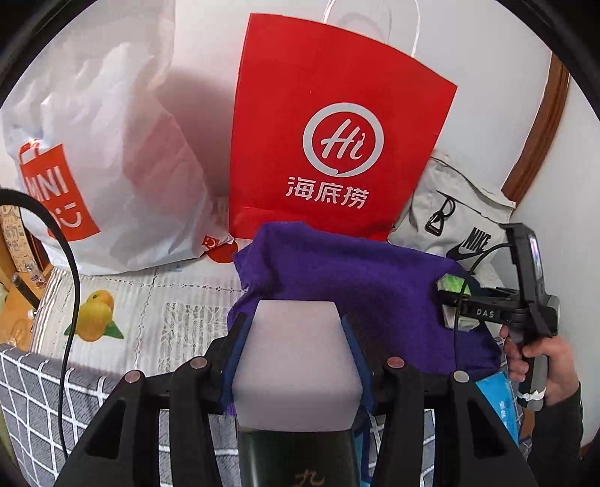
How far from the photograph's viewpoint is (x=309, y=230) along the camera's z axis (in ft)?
0.94

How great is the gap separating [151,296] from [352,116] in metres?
0.28

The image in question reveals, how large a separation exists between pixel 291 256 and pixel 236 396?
0.22 metres

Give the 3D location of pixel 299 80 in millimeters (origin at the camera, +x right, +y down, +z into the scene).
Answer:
(3, -162, 161)

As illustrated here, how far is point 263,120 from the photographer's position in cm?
19.1

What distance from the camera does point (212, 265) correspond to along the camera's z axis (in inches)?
10.47

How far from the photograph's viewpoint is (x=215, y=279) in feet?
0.83

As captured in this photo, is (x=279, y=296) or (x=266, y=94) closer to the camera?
(x=266, y=94)

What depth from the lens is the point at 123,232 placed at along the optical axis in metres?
0.16

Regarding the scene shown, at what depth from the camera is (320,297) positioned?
0.27 meters

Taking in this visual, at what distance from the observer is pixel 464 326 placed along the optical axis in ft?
0.80

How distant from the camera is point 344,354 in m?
0.09

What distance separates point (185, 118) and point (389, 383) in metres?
0.39

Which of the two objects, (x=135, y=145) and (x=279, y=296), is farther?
(x=279, y=296)

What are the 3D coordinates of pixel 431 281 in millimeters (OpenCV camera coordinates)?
(215, 33, 319)

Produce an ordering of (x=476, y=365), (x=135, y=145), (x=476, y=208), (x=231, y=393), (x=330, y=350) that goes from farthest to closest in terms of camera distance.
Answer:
1. (x=476, y=208)
2. (x=476, y=365)
3. (x=135, y=145)
4. (x=330, y=350)
5. (x=231, y=393)

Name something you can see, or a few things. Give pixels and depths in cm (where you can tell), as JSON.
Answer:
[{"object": "black cable", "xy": [77, 299]}, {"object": "white plastic bag", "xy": [112, 150], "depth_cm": 10.5}, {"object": "fruit-print sheet", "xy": [150, 311], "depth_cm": 20.6}, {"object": "red paper bag", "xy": [337, 131], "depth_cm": 20.0}, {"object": "purple towel", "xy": [360, 269], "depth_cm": 30.6}, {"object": "grey checked blanket", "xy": [38, 393]}]

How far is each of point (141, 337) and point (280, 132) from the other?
24.8 cm
